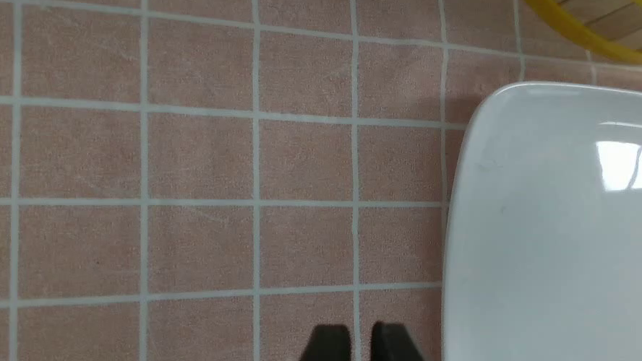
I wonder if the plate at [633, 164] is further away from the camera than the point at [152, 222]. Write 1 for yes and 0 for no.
1

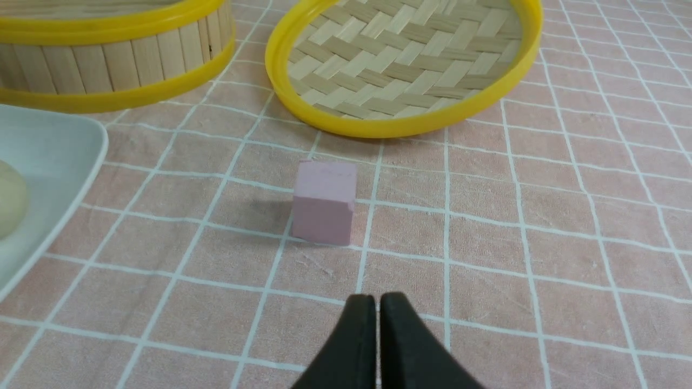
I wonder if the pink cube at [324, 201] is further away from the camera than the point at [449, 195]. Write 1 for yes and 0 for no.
0

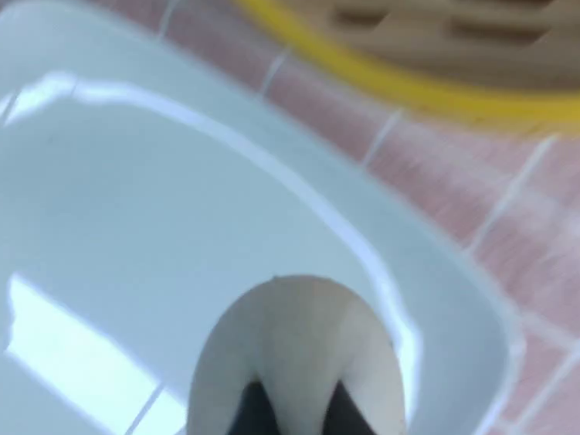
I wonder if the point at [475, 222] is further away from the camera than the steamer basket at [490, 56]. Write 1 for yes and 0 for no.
1

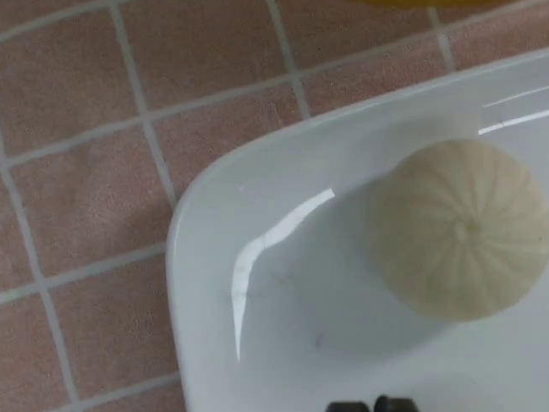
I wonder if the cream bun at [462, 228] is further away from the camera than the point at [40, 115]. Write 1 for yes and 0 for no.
0

